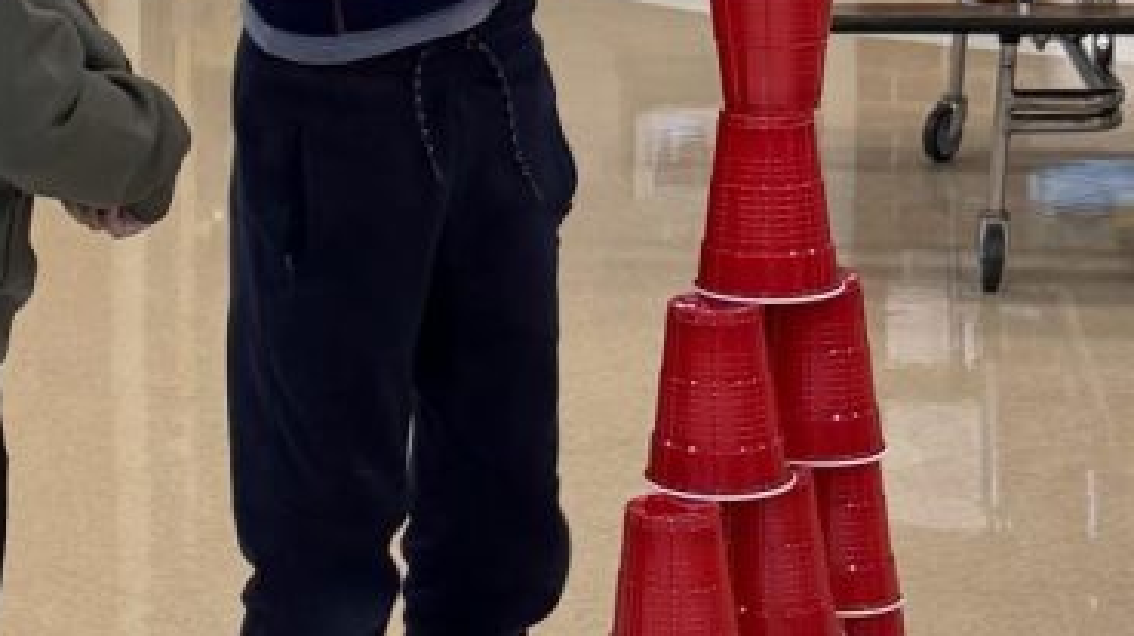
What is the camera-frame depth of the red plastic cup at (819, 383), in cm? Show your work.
Edge pixels: (844, 276), (871, 461)
Physical size across the line of sight ≈ 11.9 cm
Apparent size = √((871 - 844)² + (461 - 276)²) = 187 px
Focal length ≈ 3070 px
Depth = focal length · physical size / apparent size = 3070 · 11.9 / 187 = 195.4 cm
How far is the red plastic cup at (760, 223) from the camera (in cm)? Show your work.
Edge pixels: (768, 123), (768, 305)
Physical size across the line of sight ≈ 11.3 cm
Apparent size = 305 - 123 = 182 px
Depth = focal length · physical size / apparent size = 3070 · 11.3 / 182 = 190.6 cm
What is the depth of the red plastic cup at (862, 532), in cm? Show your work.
Edge pixels: (846, 467), (869, 614)
Physical size across the line of sight ≈ 9.7 cm
Apparent size = √((869 - 846)² + (614 - 467)²) = 149 px
Depth = focal length · physical size / apparent size = 3070 · 9.7 / 149 = 199.9 cm
